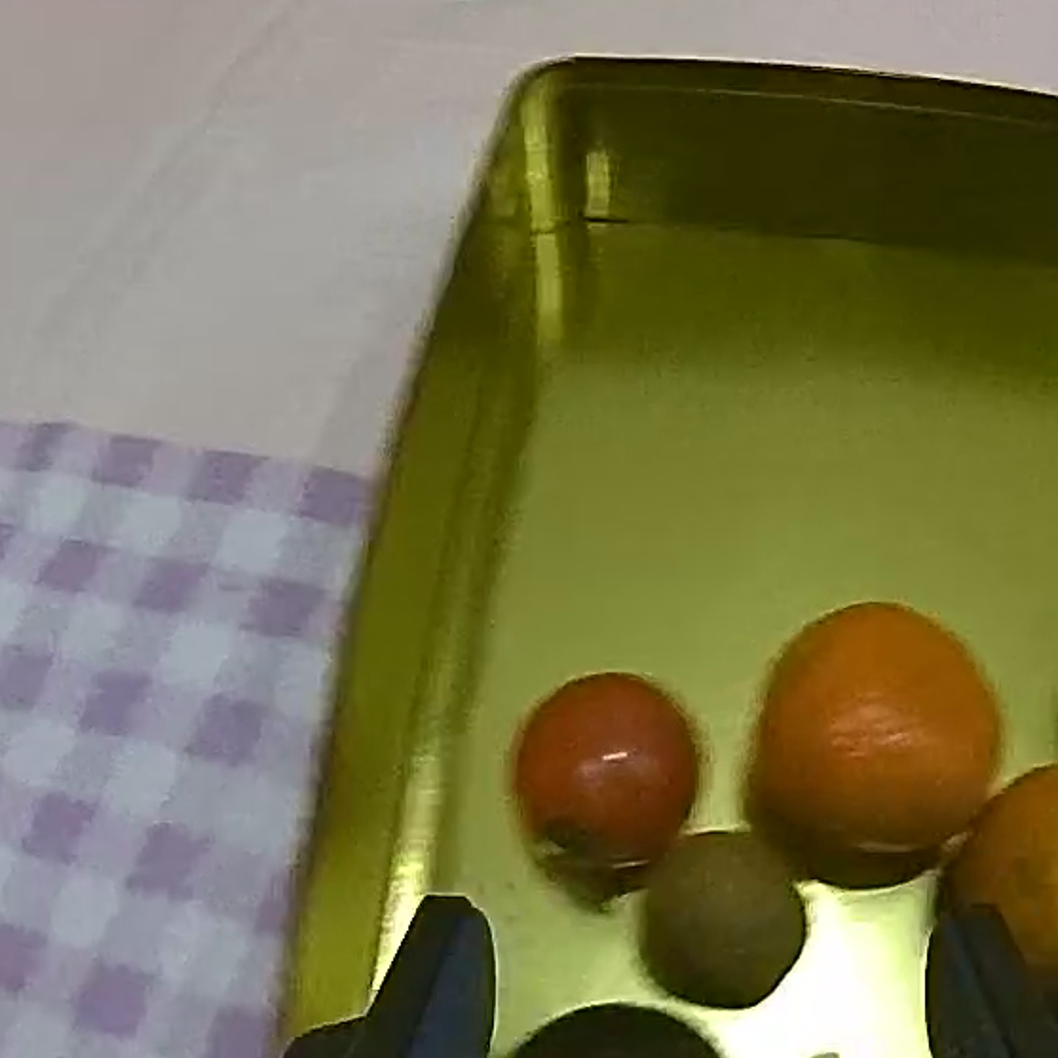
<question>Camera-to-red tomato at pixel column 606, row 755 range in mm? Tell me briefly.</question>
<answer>Approximately 171mm.</answer>
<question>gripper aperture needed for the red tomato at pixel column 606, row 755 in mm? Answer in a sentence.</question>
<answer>It measures about 30mm.</answer>
